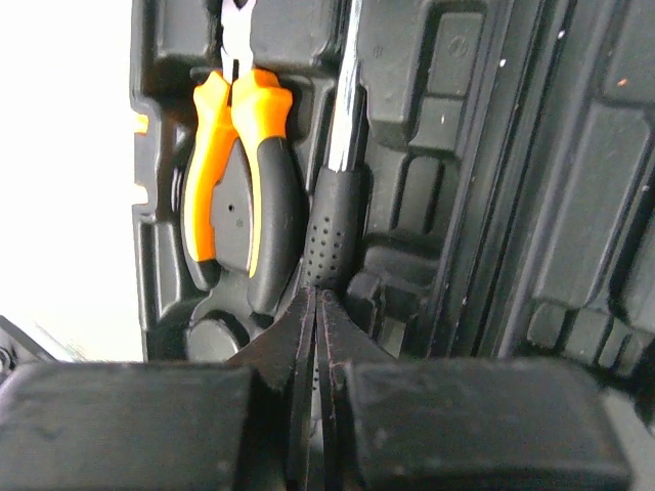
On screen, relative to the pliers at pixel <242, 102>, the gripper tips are lower.
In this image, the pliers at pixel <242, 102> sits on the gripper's left.
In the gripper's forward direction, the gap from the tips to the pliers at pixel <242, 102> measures 0.052 meters.
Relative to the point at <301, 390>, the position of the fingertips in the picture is higher.
